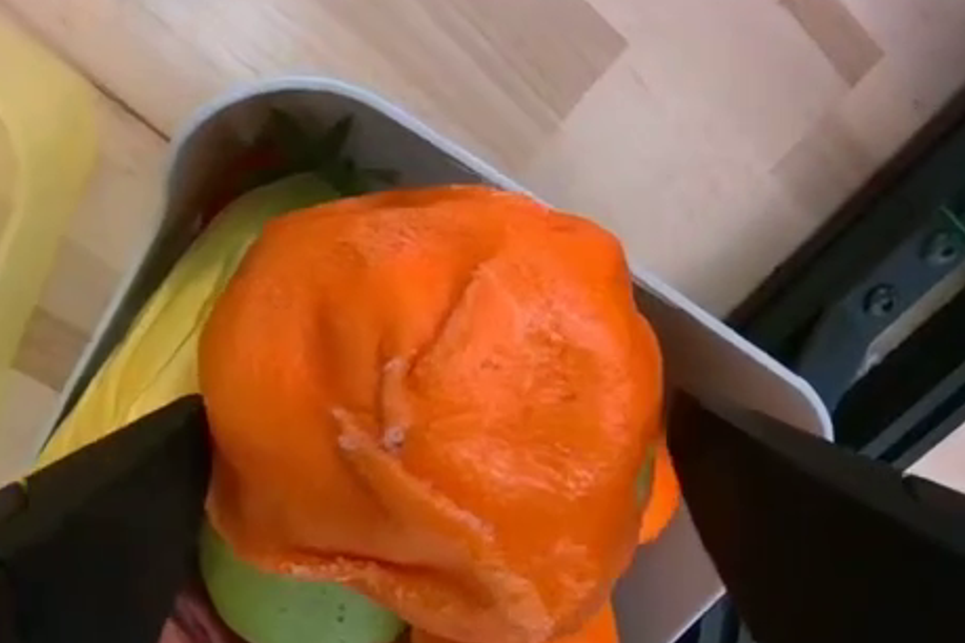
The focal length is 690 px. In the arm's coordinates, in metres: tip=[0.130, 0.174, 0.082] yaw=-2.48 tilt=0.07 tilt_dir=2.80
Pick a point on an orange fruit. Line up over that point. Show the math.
Orange fruit: at (429, 412)
Where the gripper would land: (461, 431)
Gap right in the image ≈ -0.007 m
Gap up in the image ≈ 0.017 m
Image right, in the arm's axes = (cos(yaw), sin(yaw)) = (cos(-2.48), sin(-2.48)) = (-0.789, -0.614)
Image up, in the arm's axes = (-sin(yaw), cos(yaw)) = (0.614, -0.789)
Move = gap right × image right + gap up × image up = -0.007 × (-0.789, -0.614) + 0.017 × (0.614, -0.789) = (0.016, -0.009) m
New position = tip + move = (0.130, 0.174) + (0.016, -0.009) = (0.146, 0.165) m
Distance to move = √(0.016² + (-0.009)²) = 0.018 m
Lined up already (within 0.02 m)? 0.018 < 0.02, so yes
